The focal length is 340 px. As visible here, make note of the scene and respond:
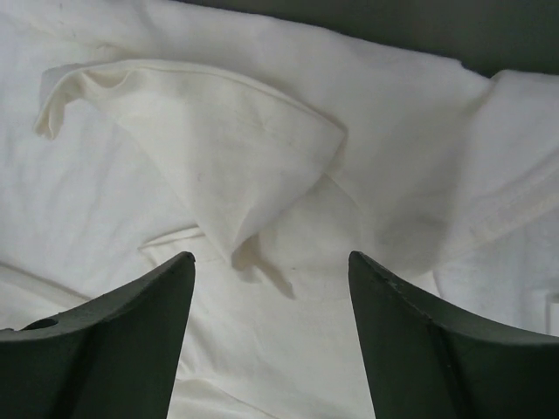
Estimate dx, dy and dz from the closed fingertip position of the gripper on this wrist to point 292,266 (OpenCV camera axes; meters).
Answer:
(0.011, 0.011, 0.046)

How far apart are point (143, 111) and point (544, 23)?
0.192 m

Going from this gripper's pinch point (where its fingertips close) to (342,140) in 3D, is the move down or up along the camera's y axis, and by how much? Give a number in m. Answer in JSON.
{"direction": "up", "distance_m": 0.056}

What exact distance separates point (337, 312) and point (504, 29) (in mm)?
149

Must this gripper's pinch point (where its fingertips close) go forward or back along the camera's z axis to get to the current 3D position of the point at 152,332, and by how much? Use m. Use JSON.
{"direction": "back", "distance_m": 0.050}

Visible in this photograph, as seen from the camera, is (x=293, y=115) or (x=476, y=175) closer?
(x=476, y=175)

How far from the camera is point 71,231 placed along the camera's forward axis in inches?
10.53

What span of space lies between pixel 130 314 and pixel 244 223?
11.5 centimetres

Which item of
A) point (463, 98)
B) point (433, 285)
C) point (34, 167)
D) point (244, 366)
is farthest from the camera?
point (34, 167)

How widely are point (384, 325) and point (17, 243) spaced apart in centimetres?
32.9

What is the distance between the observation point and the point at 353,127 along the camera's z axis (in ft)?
0.546

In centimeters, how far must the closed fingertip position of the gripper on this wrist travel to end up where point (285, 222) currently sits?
4.1

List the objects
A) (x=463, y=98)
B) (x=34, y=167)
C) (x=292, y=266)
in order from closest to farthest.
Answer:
(x=463, y=98) → (x=292, y=266) → (x=34, y=167)

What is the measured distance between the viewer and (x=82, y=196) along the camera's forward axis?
0.252m

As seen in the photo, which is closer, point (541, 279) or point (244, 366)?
point (541, 279)

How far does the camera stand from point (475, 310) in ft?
0.547

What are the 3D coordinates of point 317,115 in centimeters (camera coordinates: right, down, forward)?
(1.9, -4.9, 17.2)

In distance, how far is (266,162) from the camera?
0.181 m

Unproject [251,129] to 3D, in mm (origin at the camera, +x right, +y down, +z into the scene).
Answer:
(-15, -45, 186)

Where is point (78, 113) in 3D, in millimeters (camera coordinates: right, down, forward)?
(-138, -68, 233)

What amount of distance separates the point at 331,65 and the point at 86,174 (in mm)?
188

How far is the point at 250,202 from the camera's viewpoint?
0.627ft

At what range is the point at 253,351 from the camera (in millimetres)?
212

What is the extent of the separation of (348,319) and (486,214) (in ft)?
0.281

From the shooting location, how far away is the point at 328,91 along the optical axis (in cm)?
16.7

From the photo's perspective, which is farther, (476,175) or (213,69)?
(213,69)

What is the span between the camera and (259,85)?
0.177 meters
